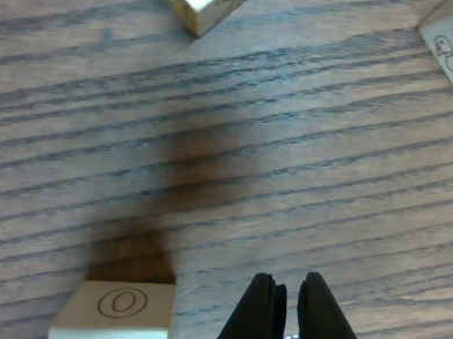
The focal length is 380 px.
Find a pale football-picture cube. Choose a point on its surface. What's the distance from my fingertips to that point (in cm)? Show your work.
Where the fingertips would meet: at (275, 294), depth ≈ 9.5 cm
Pale football-picture cube: at (108, 333), depth ≈ 9.8 cm
Forward = object depth - fingertip depth = 9.8 - 9.5 = 0.3 cm
Right of the fingertips ≈ -4.4 cm
Down from the fingertips ≈ 1.1 cm
Distance = √(forward² + right² + down²) = √(0.3² + (-4.4)² + 1.1²) = 4.5 cm
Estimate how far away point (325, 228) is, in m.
0.139
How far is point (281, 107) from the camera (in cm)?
13.2
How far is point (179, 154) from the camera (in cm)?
12.6
